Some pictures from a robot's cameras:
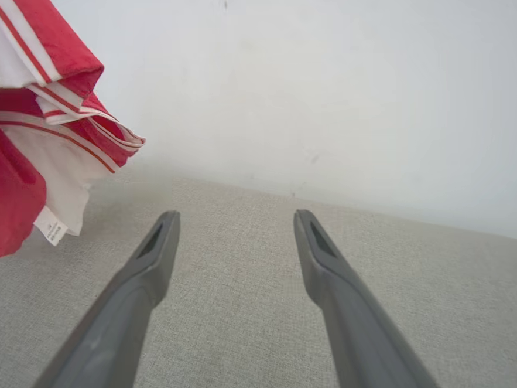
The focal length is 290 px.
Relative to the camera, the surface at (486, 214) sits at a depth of 0.522m.
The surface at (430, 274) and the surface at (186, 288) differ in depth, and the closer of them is the surface at (186, 288).
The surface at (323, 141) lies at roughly 0.524m from the camera.
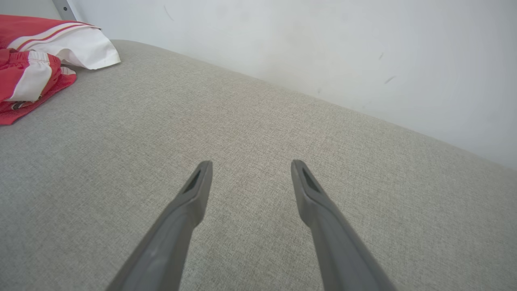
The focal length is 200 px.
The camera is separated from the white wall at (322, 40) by 0.378m.
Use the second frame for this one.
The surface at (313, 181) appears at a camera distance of 0.093m.
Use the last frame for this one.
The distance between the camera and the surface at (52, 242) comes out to 0.136m.
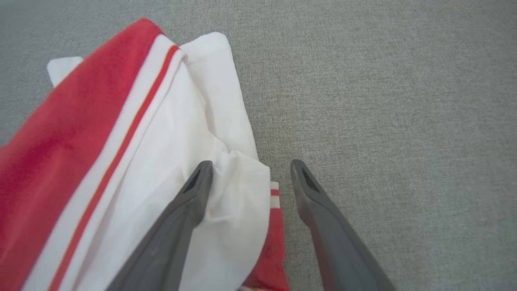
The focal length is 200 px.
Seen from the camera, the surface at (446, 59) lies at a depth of 0.137m.
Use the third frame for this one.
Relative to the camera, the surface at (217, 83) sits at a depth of 0.133m.
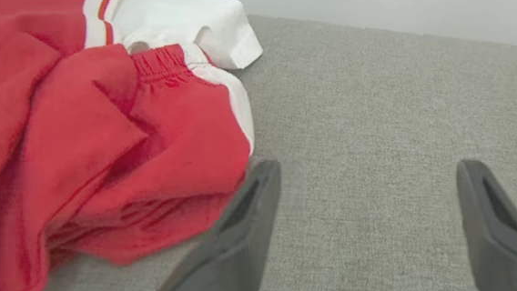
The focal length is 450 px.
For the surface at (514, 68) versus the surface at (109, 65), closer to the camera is the surface at (109, 65).
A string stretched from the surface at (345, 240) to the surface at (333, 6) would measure 0.429m.
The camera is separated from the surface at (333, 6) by 0.564m.
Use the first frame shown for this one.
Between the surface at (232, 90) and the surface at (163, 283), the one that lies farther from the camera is the surface at (232, 90).
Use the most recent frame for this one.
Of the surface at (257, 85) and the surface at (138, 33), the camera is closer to the surface at (138, 33).
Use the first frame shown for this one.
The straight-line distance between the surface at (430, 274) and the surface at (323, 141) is 0.284m.
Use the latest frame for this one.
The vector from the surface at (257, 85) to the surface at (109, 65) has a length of 0.114m.
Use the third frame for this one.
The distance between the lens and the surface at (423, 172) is 0.114m.
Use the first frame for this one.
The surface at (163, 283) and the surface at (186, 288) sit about 0.207m from each other.
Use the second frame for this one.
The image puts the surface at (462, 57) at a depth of 0.289m.
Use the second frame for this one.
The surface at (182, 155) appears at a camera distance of 0.191m.
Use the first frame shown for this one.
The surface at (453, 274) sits 0.323m from the camera.
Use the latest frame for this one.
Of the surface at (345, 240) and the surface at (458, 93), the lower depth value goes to the surface at (345, 240).
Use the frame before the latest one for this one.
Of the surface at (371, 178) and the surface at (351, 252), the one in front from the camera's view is the surface at (351, 252).
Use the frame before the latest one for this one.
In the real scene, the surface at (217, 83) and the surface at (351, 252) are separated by 0.118m, point to point.
